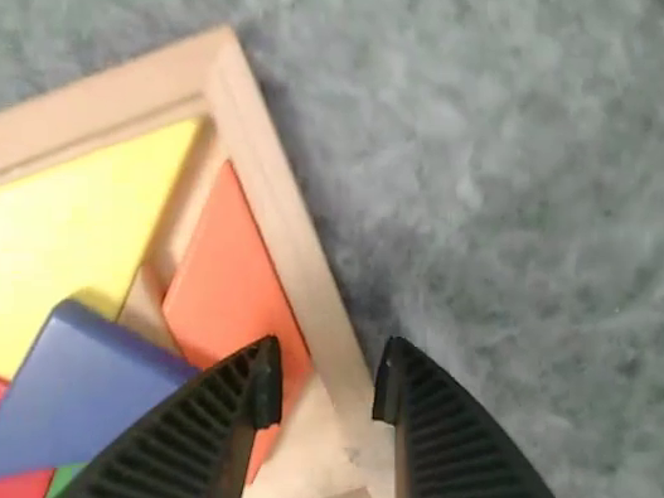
Tell me the distance between point (43, 325) and point (96, 148). (in m)
0.040 metres
Tell me the distance between point (411, 117) and point (303, 378). (in m)
0.065 metres
Tell me the distance between point (208, 259) and point (437, 184). (in m)
0.053 metres
Distance of point (303, 378) from camera < 0.09 metres?
No
Could you estimate how far point (43, 325) is from the camera in m?
0.120 metres
How far is point (437, 184) from where the picture was taken in m?
0.127 metres
Tell me how far into the scene point (269, 69) sits, measured from the camera. (in m)
0.119 metres
